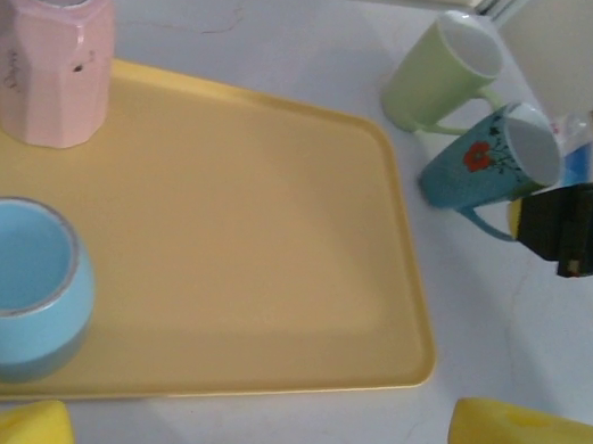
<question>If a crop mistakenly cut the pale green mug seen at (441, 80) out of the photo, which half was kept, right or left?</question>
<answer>left</answer>
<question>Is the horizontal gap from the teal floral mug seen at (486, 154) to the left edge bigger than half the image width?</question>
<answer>yes</answer>
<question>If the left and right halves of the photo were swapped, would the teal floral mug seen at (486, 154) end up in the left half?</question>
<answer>yes</answer>
